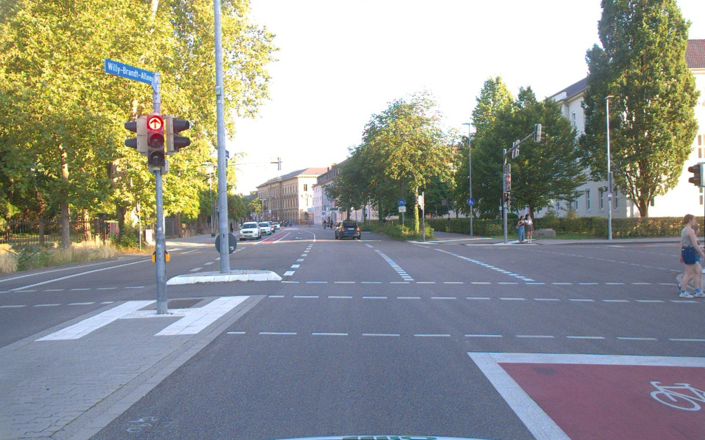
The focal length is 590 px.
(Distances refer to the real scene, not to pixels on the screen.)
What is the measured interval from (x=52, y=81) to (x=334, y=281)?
1684cm

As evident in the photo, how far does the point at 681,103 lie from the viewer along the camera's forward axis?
127 feet

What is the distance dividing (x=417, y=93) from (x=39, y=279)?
31.1m

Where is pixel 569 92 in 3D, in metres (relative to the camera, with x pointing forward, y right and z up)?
(69.38, 24.70, 13.89)

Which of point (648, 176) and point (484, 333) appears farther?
point (648, 176)

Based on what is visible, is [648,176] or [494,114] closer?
[648,176]

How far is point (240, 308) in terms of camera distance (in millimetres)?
10137

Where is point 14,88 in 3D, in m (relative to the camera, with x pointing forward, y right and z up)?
(24.12, -14.00, 4.98)

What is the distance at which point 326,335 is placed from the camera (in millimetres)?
7912

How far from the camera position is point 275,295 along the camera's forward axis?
12130 millimetres

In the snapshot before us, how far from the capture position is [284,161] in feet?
136

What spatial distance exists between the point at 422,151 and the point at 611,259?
21488 mm

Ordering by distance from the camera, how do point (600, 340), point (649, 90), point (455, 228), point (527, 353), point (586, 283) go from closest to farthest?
1. point (527, 353)
2. point (600, 340)
3. point (586, 283)
4. point (649, 90)
5. point (455, 228)

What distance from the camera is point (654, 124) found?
38.6 m

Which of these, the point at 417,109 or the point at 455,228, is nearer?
the point at 417,109

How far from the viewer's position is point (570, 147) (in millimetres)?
44148

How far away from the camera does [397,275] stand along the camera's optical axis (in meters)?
16.9

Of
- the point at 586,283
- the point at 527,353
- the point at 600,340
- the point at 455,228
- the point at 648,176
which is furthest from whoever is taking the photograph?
the point at 455,228

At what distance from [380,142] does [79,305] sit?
31.8 m

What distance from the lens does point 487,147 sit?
47496 mm

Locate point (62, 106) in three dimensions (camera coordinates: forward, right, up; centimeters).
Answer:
(2457, -1225, 436)

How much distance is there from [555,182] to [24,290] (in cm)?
3793

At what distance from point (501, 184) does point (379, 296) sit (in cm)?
3506
